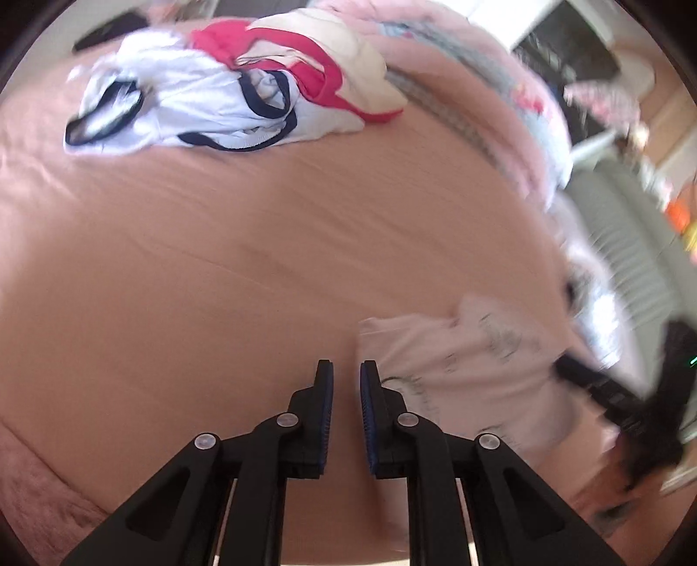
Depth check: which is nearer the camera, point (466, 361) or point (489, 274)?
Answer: point (466, 361)
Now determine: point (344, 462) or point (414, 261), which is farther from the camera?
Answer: point (414, 261)
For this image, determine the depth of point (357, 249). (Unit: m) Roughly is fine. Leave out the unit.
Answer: 0.20
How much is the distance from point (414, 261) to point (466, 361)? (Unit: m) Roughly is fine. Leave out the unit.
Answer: 0.10
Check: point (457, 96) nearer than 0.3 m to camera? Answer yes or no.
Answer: no
